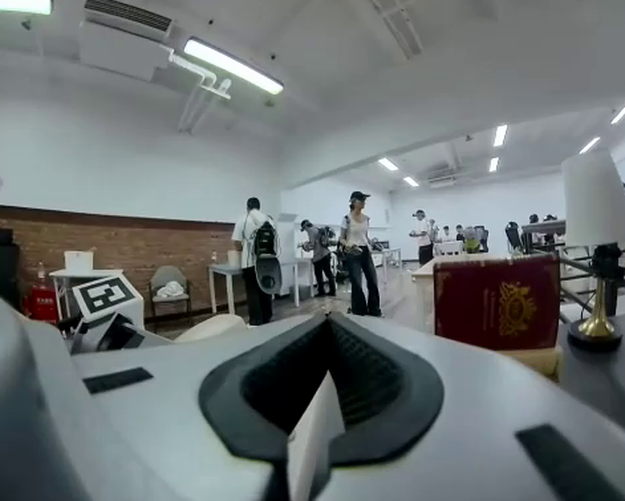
Q: how much deeper in the frame is the spot at pixel 179,112 than the spot at pixel 232,51
Reply in plain English.
A: In this image, the spot at pixel 179,112 is behind the spot at pixel 232,51 by roughly 0.75 metres.
Q: Depth to the spot at pixel 207,67, please. Reply in plain English.
A: Along the camera's viewing axis, the spot at pixel 207,67 is 1.76 metres out.
Q: depth of the spot at pixel 171,118
Reply in plain English.
A: The z-distance from the camera to the spot at pixel 171,118 is 2.35 metres.
Q: Which one is closer up, the spot at pixel 165,250 or the spot at pixel 445,177? Reply in plain English.
A: From the camera's viewpoint, the closer of the spot at pixel 165,250 and the spot at pixel 445,177 is the spot at pixel 165,250.
